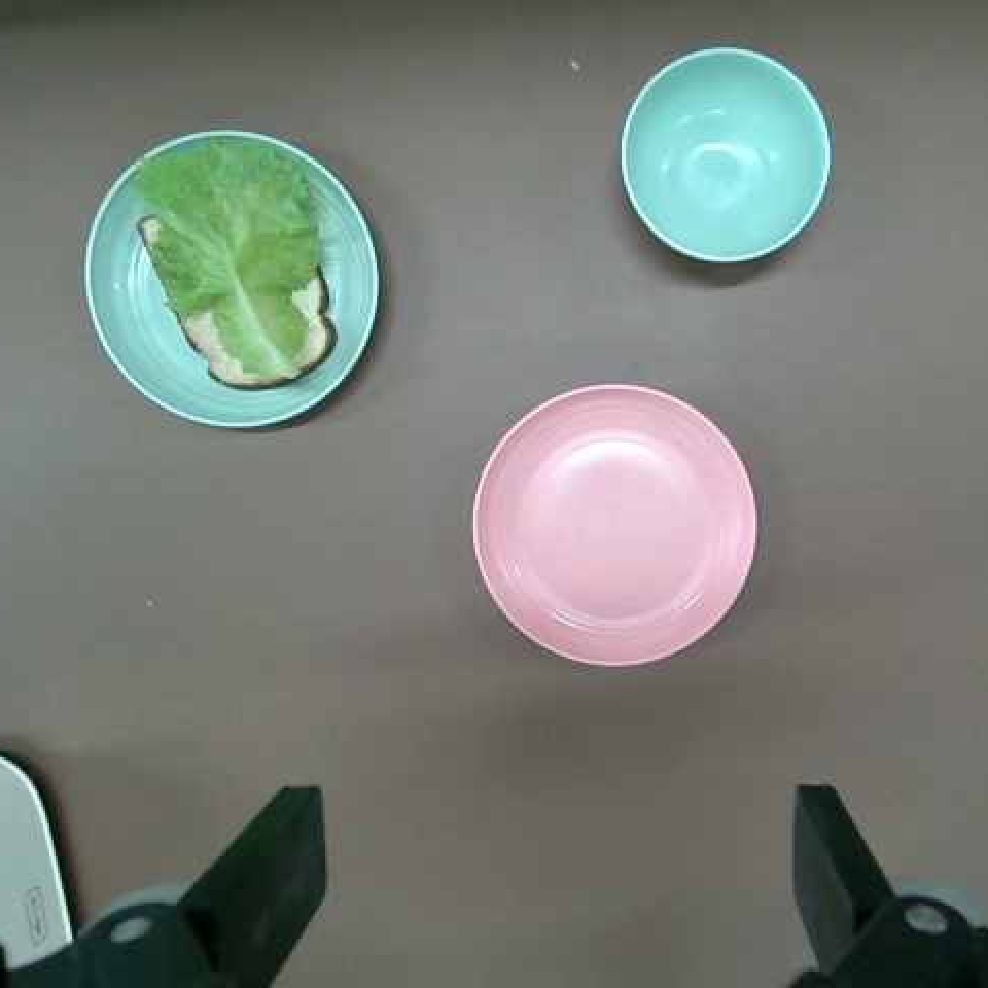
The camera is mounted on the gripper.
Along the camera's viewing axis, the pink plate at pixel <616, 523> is 0.58m out.
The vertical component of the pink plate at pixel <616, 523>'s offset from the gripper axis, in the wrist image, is 0.01m up.
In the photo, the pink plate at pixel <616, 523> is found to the right of the gripper.
